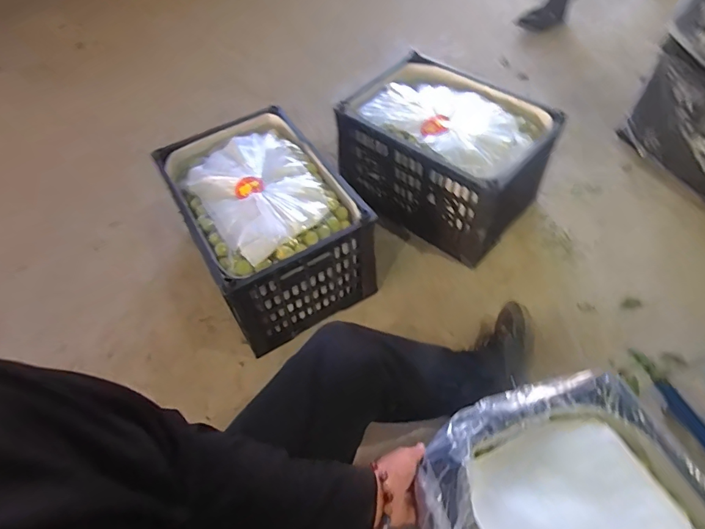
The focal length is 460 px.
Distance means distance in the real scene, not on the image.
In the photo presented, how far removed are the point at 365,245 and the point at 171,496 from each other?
78.7cm

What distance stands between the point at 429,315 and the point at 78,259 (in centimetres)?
101.7

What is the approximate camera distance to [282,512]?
0.513 m

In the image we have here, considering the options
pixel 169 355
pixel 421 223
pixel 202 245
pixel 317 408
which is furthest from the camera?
pixel 421 223

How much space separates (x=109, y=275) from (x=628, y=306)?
4.567ft

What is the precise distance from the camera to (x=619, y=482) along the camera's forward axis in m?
0.668

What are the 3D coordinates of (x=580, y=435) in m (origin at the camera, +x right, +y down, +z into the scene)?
(0.352, 0.264, 0.716)

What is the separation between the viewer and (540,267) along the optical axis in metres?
1.231

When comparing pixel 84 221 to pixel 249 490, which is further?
pixel 84 221

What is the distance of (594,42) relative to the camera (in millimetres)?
2131

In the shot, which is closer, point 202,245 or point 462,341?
point 202,245

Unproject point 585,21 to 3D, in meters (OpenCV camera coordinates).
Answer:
(1.022, -1.065, 2.035)

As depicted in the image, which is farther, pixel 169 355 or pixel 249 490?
pixel 169 355

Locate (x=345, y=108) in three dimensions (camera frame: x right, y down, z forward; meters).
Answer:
(-0.018, -0.403, 1.197)

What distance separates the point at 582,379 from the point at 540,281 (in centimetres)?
49.6

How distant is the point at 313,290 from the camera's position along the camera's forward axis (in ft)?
3.445

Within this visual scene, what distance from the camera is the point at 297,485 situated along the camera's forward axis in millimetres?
534

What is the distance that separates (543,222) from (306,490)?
1.033 meters

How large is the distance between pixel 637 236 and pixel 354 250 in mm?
816

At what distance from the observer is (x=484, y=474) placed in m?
0.687

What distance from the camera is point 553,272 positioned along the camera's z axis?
1225 mm

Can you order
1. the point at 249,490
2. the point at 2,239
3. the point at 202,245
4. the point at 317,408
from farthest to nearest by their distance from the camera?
the point at 2,239 → the point at 202,245 → the point at 317,408 → the point at 249,490

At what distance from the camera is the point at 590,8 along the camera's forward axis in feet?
6.570
